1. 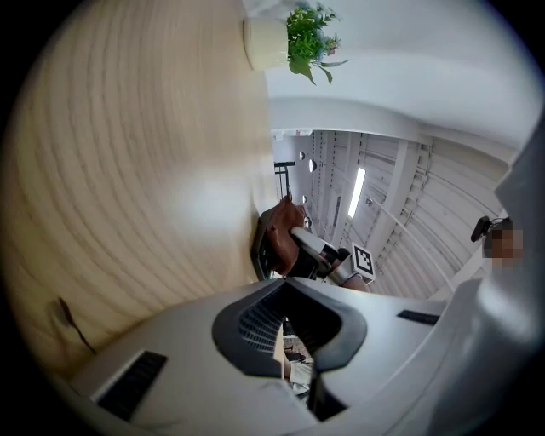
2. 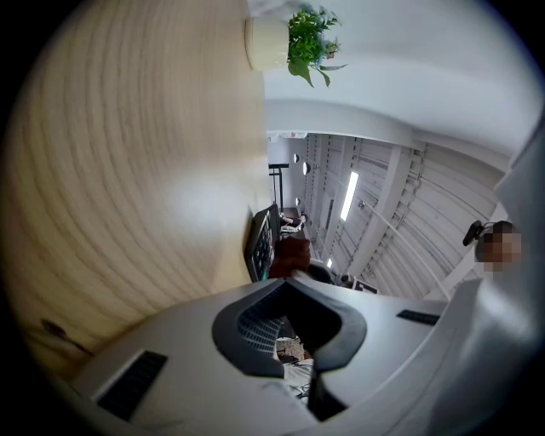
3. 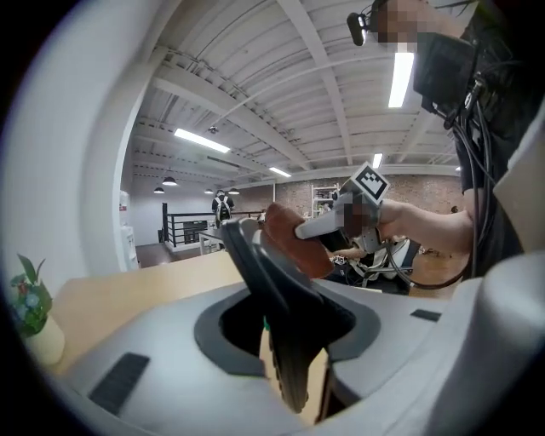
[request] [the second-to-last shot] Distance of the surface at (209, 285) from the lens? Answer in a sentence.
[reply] The distance from the camera to the surface at (209, 285) is 0.077 m.
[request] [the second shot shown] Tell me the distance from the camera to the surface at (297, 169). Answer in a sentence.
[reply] The surface at (297, 169) has a depth from the camera of 4.925 m.
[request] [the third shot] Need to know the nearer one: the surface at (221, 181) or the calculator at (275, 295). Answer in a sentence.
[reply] Measured from the camera, the closer of the surface at (221, 181) and the calculator at (275, 295) is the calculator at (275, 295).
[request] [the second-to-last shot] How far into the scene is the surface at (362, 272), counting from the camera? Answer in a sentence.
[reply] The photo places the surface at (362, 272) at a depth of 3.007 m.
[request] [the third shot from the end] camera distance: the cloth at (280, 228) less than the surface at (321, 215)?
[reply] Yep.
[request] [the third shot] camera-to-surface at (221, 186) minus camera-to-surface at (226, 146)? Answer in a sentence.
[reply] Subtracting the depth of the surface at (226, 146) from that of the surface at (221, 186) gives 2.658 m.
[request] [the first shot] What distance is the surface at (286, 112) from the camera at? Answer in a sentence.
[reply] The surface at (286, 112) lies at roughly 0.967 m from the camera.
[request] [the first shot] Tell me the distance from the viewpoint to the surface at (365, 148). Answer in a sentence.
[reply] The estimated depth of the surface at (365, 148) from the camera is 2.682 m.
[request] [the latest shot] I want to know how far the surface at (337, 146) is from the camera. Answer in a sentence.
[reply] The depth of the surface at (337, 146) is 3.340 m.
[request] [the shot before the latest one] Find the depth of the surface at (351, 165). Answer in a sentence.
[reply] The surface at (351, 165) is at a depth of 3.251 m.
